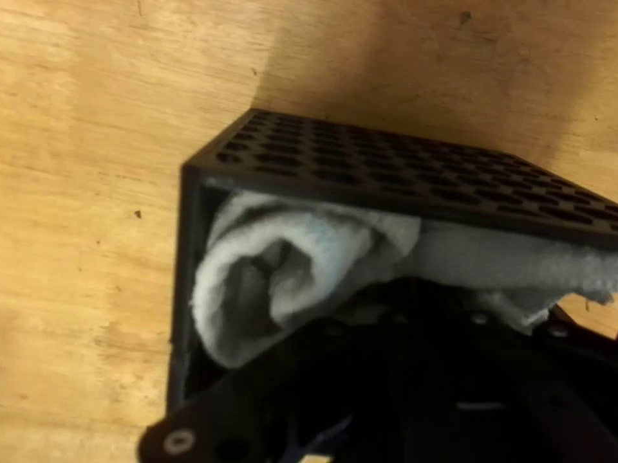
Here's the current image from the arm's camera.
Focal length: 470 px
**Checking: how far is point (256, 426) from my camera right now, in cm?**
about 9.0 centimetres

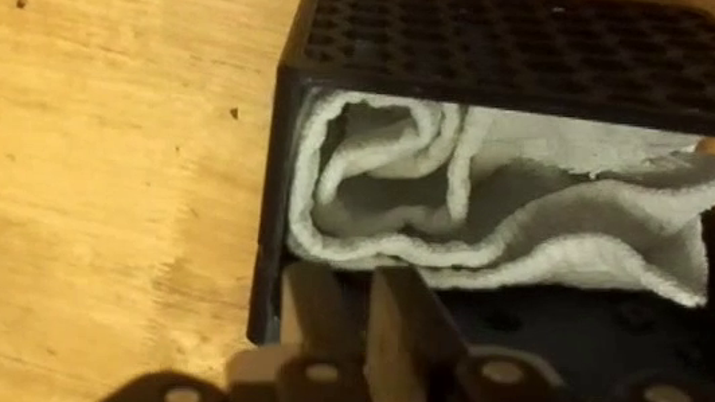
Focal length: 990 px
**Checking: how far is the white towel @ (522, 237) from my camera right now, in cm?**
about 28.2 centimetres

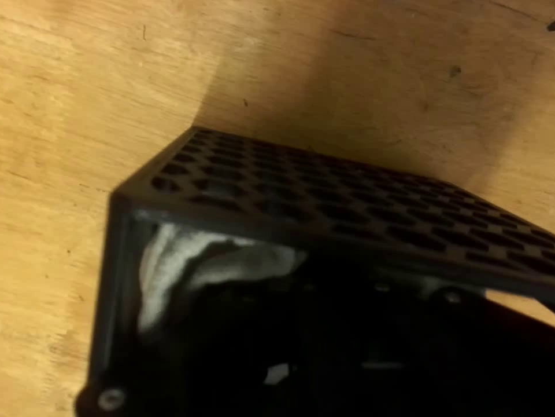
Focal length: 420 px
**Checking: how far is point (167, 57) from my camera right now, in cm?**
about 19.7 centimetres

